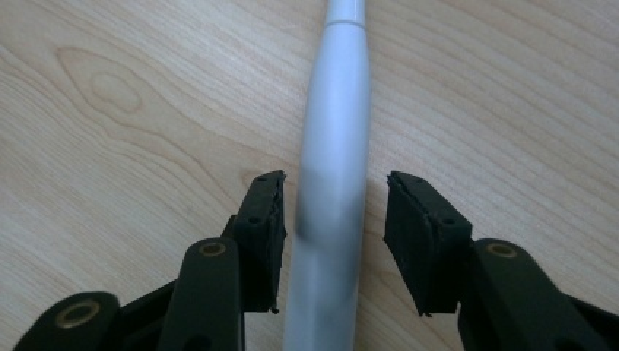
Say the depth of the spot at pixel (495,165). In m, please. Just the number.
0.124
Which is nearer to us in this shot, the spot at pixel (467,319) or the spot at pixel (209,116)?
spot at pixel (467,319)
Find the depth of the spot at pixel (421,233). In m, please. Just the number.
0.075
